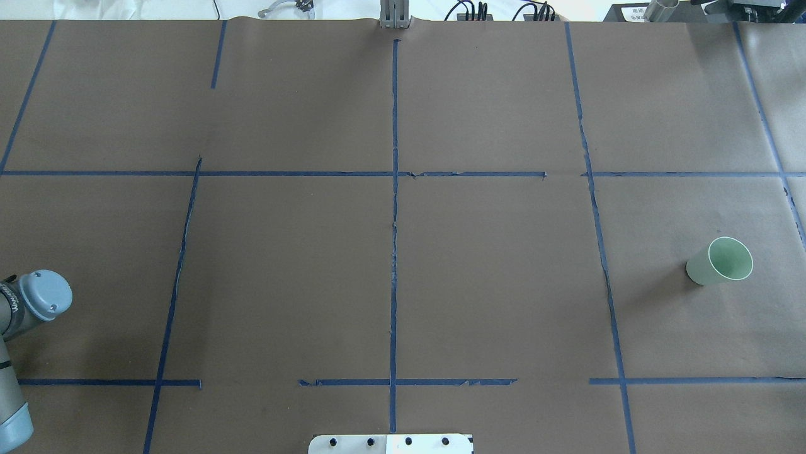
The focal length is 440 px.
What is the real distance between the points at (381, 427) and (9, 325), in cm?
56.2
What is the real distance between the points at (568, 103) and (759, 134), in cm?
40.5
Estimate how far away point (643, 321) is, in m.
0.794
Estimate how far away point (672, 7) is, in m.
1.077
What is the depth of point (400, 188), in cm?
88.8
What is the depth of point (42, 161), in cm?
89.7
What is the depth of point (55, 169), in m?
0.896
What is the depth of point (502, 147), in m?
0.927
